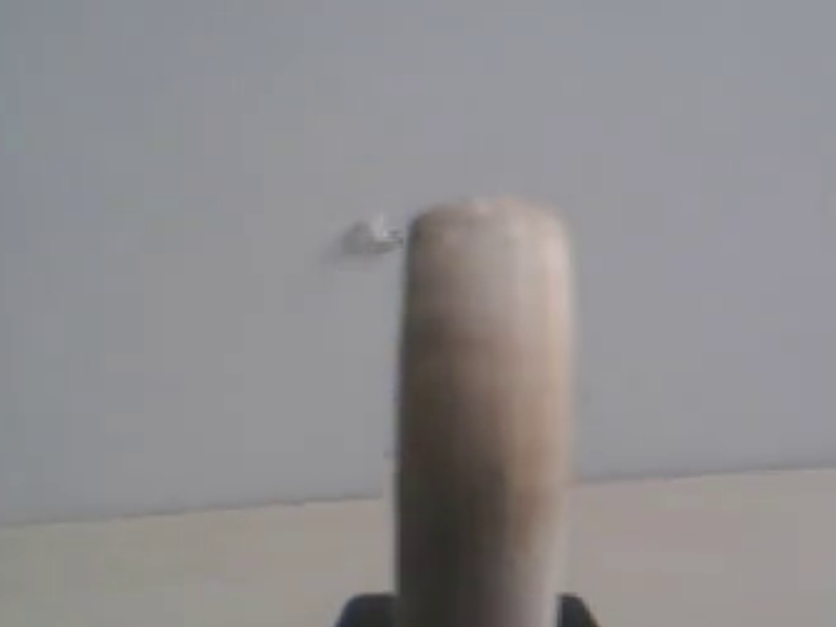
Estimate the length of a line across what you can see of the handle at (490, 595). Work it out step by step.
True size: about 1.0 cm
Edges: (398, 593), (554, 598)
Apparent size = sqrt((554 - 398)^2 + (598 - 593)^2) = 156 px
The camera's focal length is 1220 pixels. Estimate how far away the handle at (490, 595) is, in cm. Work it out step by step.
Distance from the camera = focal length * true size / apparent size = 1220 * 1.0 / 156 = 7.8 cm
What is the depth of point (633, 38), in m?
0.434
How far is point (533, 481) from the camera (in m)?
0.075
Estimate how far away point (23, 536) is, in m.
0.522
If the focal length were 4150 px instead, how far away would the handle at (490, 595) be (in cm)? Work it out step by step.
Distance from the camera = focal length * true size / apparent size = 4150 * 1.0 / 156 = 26.6 cm
